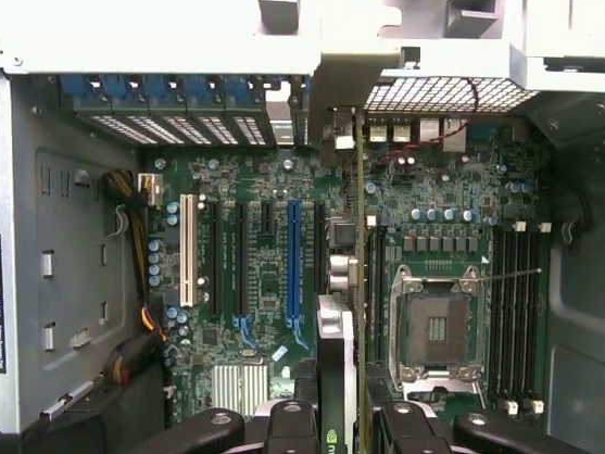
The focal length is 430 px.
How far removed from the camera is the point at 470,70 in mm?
190

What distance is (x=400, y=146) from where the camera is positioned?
0.333 metres

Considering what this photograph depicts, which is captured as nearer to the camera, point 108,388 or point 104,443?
point 104,443

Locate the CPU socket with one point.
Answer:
[436, 327]

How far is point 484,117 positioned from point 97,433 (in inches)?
12.62

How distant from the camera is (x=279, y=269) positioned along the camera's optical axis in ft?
1.112

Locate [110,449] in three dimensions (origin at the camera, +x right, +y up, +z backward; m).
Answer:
(-0.107, -0.124, -0.234)

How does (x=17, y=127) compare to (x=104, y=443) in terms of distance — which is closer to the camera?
(x=17, y=127)

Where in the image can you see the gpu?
(340, 337)

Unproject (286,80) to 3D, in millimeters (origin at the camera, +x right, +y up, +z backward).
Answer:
(-8, 77, -228)

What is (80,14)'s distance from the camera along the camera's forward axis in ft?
1.166

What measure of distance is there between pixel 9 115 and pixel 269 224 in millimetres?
181

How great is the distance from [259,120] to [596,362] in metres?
0.277

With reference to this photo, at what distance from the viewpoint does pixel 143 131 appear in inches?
11.25

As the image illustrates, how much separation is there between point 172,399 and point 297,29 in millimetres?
314

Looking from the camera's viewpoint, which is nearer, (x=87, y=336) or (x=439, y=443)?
(x=439, y=443)

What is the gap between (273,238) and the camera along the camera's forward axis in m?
0.339

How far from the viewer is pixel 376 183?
13.34 inches

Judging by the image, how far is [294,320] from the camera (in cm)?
33.3
